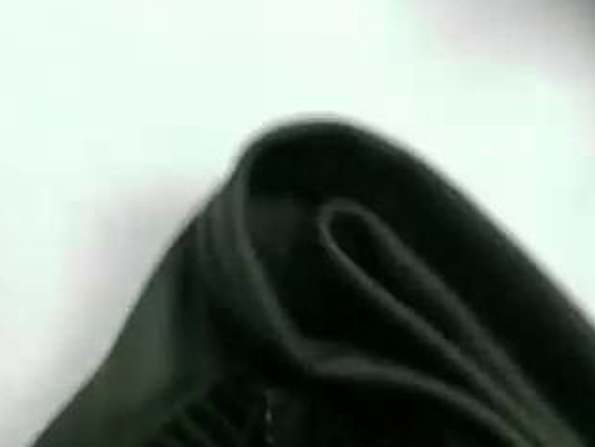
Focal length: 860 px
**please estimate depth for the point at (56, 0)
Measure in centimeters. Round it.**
13cm

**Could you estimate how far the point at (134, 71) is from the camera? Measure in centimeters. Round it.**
13cm

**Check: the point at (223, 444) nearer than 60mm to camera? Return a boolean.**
False

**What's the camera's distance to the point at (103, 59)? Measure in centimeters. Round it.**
13cm

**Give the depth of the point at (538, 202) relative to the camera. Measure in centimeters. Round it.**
12cm

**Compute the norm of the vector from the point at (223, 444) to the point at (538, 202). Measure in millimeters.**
57mm

